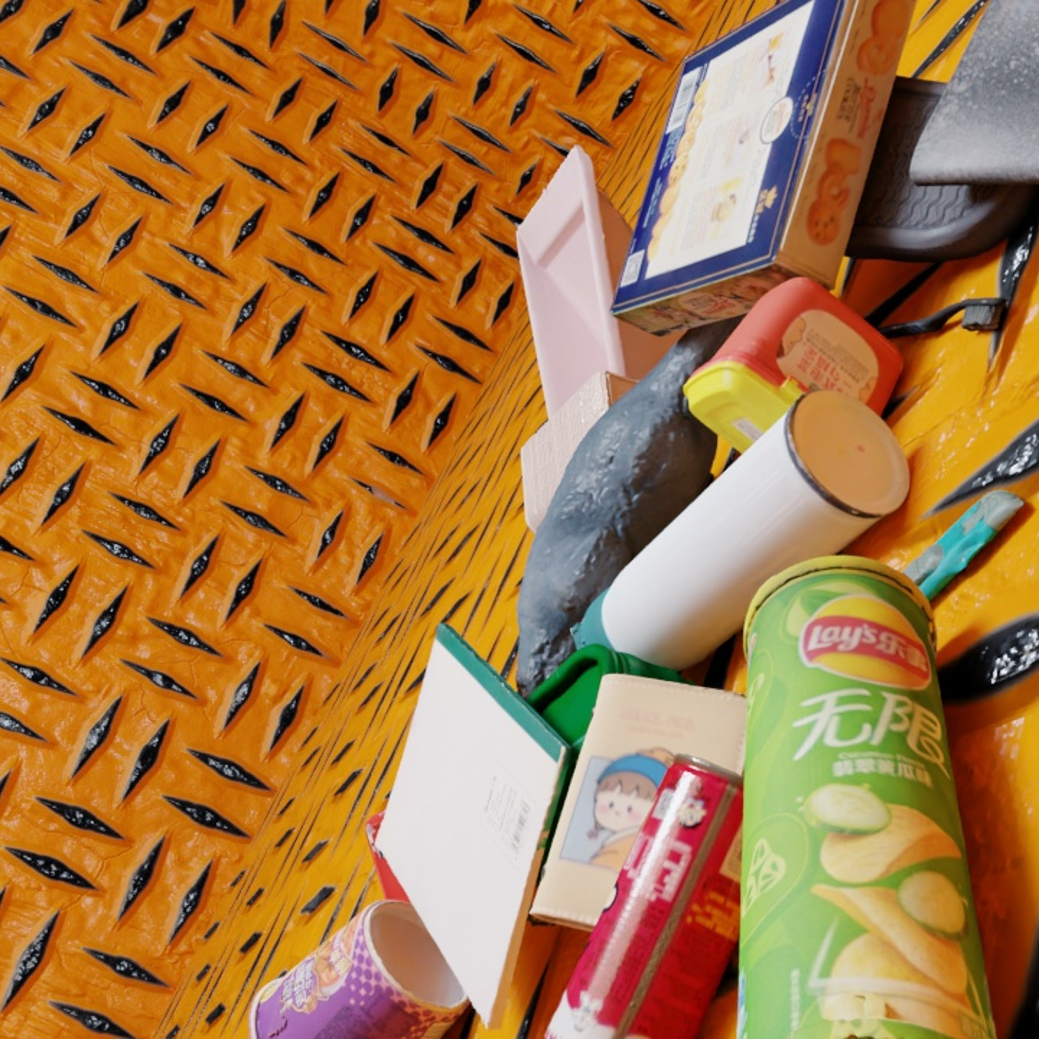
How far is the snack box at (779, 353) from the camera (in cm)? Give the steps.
Edge pixels: (857, 314), (736, 450)
True span parallel to the image plane: about 9.4 cm
Apparent span = sqrt((857 - 736)^2 + (450 - 314)^2) = 182 px
Focal length: about 1320 px
Distance = focal length * true span / apparent span = 1320 * 9.4 / 182 = 68.2 cm
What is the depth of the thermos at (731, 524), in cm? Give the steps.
Edge pixels: (635, 656), (883, 419)
True span parallel to the image plane: about 17.4 cm
Apparent span = sqrt((883 - 635)^2 + (656 - 419)^2) = 343 px
Distance = focal length * true span / apparent span = 1320 * 17.4 / 343 = 67.0 cm
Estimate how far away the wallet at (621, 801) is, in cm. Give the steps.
Edge pixels: (665, 680), (587, 930)
True span parallel to the image plane: about 11.6 cm
Apparent span = sqrt((665 - 587)^2 + (930 - 680)^2) = 262 px
Distance = focal length * true span / apparent span = 1320 * 11.6 / 262 = 58.4 cm
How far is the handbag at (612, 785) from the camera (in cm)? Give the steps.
Edge pixels: (658, 666), (532, 917)
True span parallel to the image plane: about 14.4 cm
Apparent span = sqrt((658 - 532)^2 + (917 - 666)^2) = 281 px
Distance = focal length * true span / apparent span = 1320 * 14.4 / 281 = 67.6 cm
